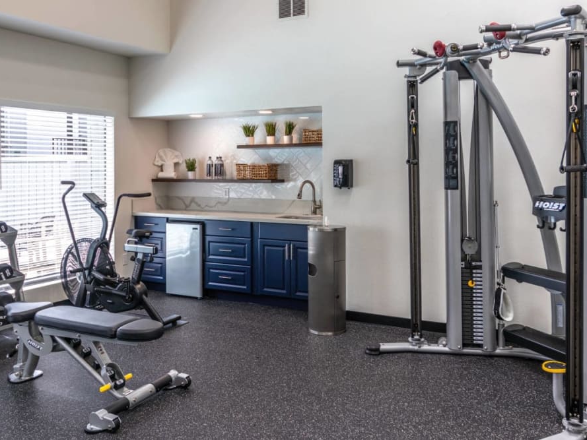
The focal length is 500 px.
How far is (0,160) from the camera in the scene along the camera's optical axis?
4.61 metres

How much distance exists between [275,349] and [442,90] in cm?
244

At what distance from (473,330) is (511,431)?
3.60ft

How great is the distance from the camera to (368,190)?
463cm

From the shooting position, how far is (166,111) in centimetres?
577

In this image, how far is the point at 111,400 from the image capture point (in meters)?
3.10

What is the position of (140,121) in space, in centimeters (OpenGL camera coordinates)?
(-187, 120, -614)

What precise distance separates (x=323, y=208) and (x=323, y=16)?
182 cm

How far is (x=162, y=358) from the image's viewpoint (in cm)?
376

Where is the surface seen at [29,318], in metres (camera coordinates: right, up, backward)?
(-1.68, -0.63, -3.17)

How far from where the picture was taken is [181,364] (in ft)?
11.9

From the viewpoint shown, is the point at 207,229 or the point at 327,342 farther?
the point at 207,229

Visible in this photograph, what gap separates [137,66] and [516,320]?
482cm

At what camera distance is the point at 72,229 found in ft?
16.0

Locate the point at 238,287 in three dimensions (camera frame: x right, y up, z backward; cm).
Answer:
(-58, -72, -536)

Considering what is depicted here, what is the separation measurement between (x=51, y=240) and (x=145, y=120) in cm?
189

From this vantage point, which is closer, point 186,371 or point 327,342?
point 186,371

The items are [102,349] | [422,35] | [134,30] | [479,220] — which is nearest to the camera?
[102,349]

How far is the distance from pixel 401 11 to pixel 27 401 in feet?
13.5

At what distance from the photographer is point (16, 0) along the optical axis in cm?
412

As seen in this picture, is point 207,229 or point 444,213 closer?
point 444,213

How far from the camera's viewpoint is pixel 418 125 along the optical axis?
436 centimetres

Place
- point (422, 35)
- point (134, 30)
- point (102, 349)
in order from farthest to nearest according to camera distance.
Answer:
point (134, 30) → point (422, 35) → point (102, 349)
